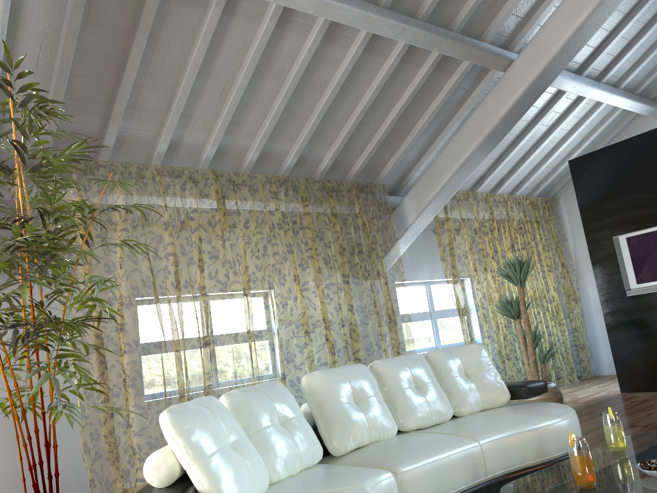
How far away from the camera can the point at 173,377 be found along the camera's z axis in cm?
924

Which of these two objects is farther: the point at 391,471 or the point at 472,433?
the point at 472,433

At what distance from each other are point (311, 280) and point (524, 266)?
17.7 feet

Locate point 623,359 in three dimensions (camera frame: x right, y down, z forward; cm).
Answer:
(312, 119, 603)

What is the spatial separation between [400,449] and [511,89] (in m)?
3.77

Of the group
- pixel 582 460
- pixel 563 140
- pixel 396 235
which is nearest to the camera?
pixel 582 460

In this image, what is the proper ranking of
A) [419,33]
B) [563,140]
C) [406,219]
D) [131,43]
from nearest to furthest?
[131,43] < [419,33] < [406,219] < [563,140]

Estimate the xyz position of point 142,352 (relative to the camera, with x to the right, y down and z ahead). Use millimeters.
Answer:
(-3015, 1724, 9236)

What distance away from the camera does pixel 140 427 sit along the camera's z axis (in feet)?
29.2

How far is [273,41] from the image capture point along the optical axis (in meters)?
4.33

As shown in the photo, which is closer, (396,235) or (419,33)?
(419,33)

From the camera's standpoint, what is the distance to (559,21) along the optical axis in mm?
4864

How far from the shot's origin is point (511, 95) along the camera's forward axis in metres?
5.24

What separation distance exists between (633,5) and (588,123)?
177 centimetres

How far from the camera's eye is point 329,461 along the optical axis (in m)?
2.79

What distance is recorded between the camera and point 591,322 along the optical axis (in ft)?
26.3

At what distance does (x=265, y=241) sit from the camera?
1056cm

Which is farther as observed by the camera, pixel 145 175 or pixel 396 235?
pixel 396 235

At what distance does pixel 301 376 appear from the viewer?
32.0 ft

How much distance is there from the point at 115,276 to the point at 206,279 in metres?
1.54

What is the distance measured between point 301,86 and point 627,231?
377 cm

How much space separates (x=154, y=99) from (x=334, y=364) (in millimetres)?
9754

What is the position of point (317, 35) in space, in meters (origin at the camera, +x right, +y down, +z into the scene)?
(-0.08, -1.62, 4.38)
